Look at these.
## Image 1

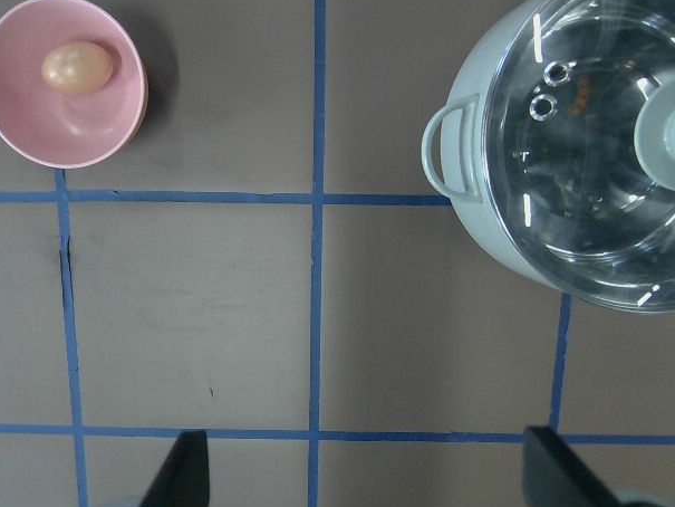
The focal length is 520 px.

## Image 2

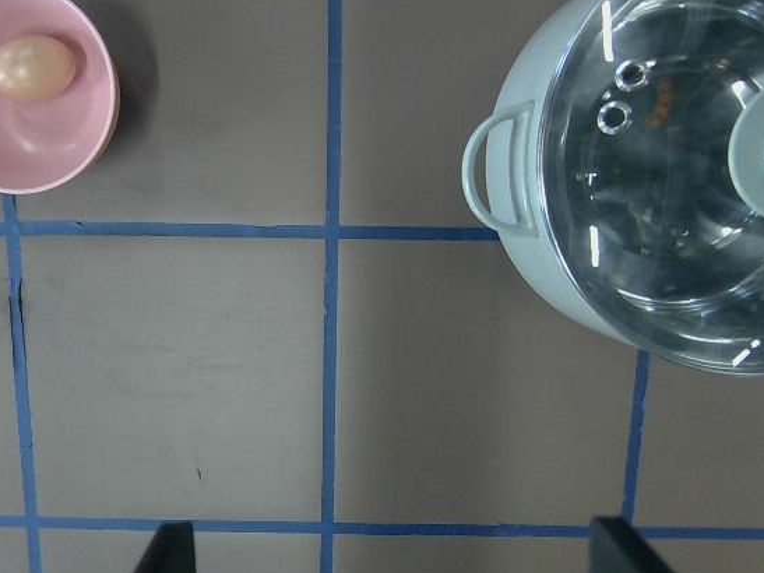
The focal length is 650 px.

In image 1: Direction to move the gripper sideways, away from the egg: right.
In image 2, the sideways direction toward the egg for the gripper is left.
